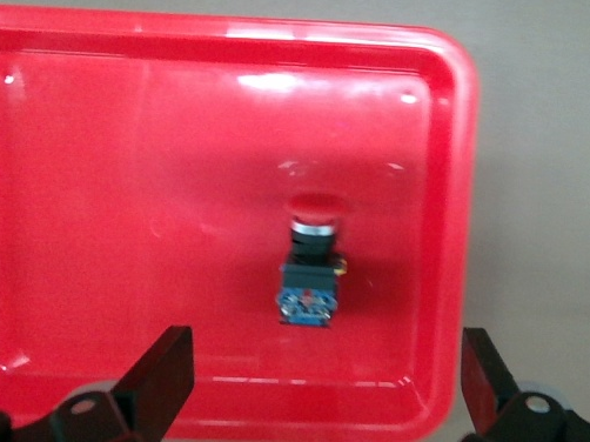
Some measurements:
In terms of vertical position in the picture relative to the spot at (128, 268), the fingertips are further down.
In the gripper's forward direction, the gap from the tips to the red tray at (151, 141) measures 133 millimetres.
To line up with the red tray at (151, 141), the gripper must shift left.
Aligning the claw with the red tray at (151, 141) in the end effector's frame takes 122 millimetres left and 66 millimetres up.
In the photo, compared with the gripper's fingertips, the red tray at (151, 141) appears higher.
